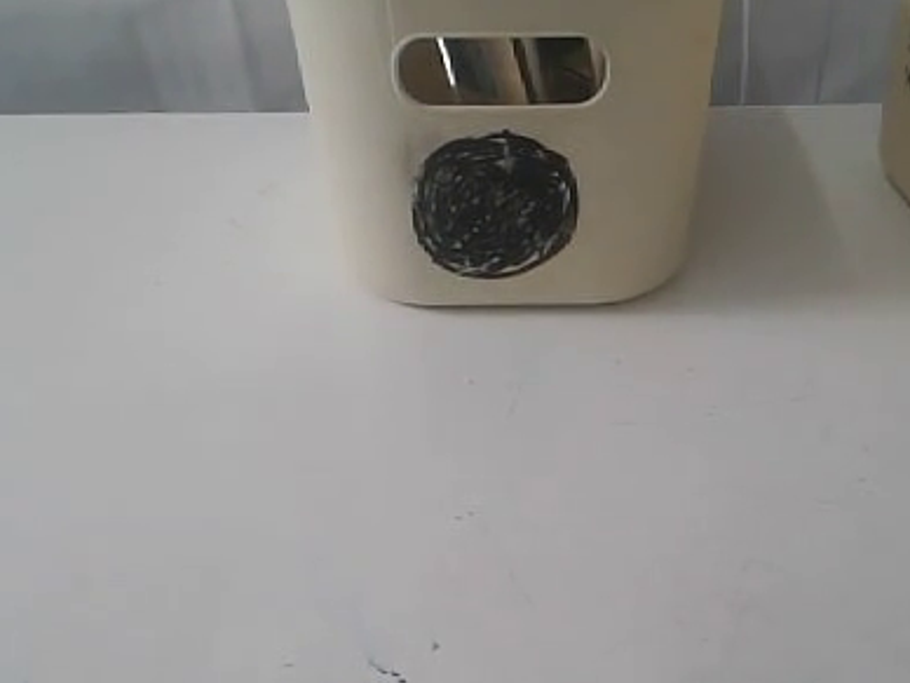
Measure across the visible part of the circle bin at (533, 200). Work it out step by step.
Real size ≈ 15.5 cm
Edges: (315, 129), (704, 129)
Size in pixels = 704 - 315 = 389 px
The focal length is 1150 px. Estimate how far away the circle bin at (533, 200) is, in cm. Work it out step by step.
Depth = focal length * real size / size in pixels = 1150 * 15.5 / 389 = 45.8 cm
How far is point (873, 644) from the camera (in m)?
0.338
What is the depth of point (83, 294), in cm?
52.2
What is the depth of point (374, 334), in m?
0.488
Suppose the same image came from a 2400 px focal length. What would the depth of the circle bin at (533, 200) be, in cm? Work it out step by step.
Depth = focal length * real size / size in pixels = 2400 * 15.5 / 389 = 95.6 cm
